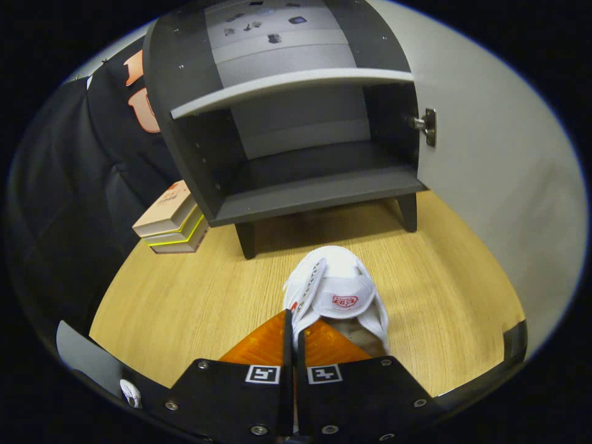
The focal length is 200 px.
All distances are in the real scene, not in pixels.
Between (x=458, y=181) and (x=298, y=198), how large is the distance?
8.39 inches

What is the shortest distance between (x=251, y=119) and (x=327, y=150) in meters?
0.203

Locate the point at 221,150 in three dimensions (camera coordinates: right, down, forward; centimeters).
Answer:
(-14.5, -16.1, 35.4)

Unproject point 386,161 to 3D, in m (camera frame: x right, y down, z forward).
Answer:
(0.166, -0.128, 0.329)

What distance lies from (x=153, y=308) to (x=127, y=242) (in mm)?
733

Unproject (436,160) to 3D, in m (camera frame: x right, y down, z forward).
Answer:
(0.177, -0.091, 0.199)

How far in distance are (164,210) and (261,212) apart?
0.952ft

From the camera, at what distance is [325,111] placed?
412 mm

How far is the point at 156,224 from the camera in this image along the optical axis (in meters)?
0.376

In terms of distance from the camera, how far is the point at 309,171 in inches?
13.98

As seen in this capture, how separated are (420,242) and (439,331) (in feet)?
0.583

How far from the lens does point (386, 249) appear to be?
30.8 centimetres

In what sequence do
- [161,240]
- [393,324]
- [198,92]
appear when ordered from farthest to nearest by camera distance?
[161,240], [198,92], [393,324]

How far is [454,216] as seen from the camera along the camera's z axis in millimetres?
328

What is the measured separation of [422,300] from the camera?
216 millimetres

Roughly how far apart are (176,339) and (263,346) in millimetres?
274

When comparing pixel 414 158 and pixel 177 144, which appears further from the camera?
pixel 414 158

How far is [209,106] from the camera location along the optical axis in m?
0.229

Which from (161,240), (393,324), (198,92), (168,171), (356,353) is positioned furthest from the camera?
(168,171)

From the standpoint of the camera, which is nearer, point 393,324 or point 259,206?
point 393,324

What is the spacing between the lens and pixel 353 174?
1.025 feet

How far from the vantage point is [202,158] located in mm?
282

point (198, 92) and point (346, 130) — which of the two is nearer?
point (198, 92)
